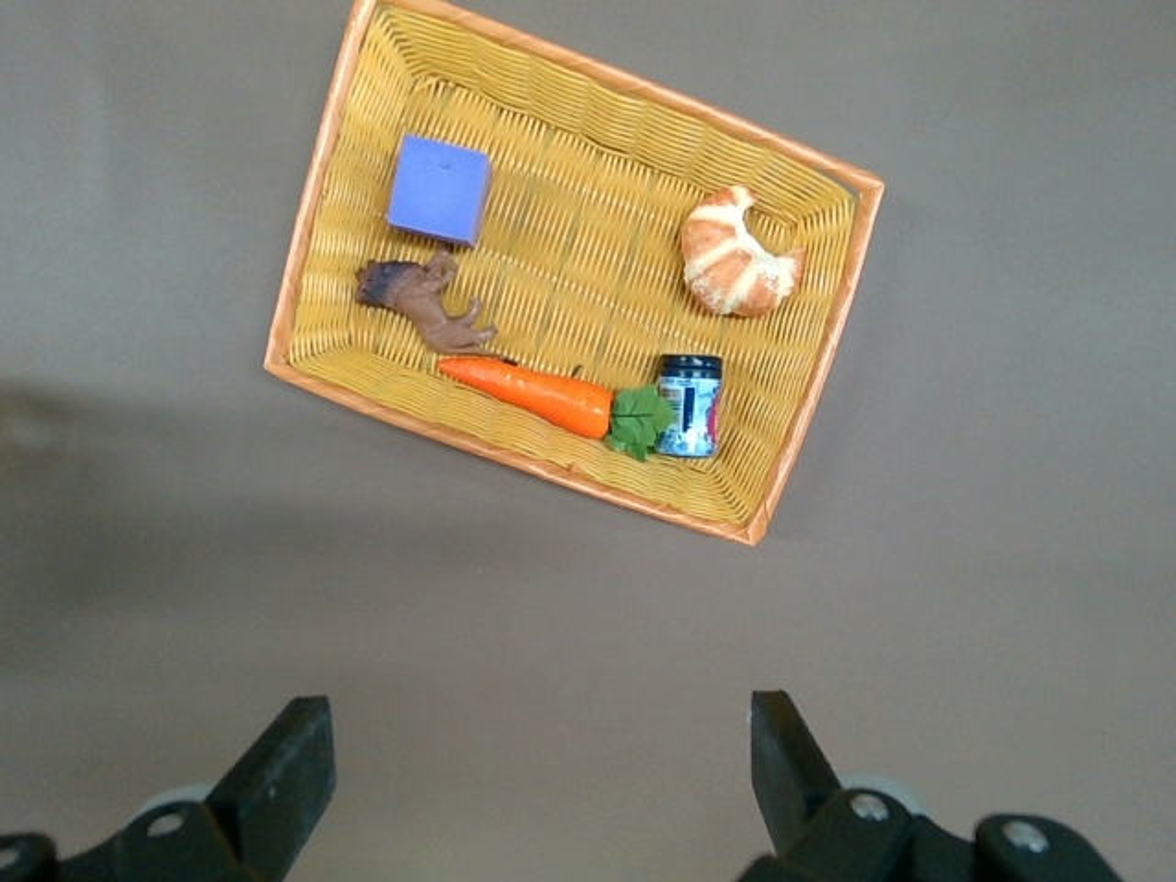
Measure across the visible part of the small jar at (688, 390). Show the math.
Physical span ≈ 7.7 cm
Opposite edges: (687, 456), (690, 355)
Apparent span = √((690 − 687)² + (456 − 355)²) = 101 px
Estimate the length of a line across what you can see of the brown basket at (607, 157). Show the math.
Physical span ≈ 39.4 cm
Opposite edges: (310, 174), (831, 360)
Apparent span = √((831 − 310)² + (360 − 174)²) = 553 px
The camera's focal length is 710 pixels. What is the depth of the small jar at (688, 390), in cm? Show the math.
Depth = focal length × physical span ÷ apparent span = 710 × 7.7 ÷ 101 = 54.1 cm
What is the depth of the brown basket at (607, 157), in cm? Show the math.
Depth = focal length × physical span ÷ apparent span = 710 × 39.4 ÷ 553 = 50.6 cm
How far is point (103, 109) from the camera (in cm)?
54.6
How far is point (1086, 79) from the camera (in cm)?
57.1
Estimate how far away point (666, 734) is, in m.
0.623
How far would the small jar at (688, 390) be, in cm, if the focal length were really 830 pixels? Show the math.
Depth = focal length × physical span ÷ apparent span = 830 × 7.7 ÷ 101 = 63.3 cm
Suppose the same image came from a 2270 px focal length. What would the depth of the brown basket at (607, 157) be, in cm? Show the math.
Depth = focal length × physical span ÷ apparent span = 2270 × 39.4 ÷ 553 = 161.7 cm
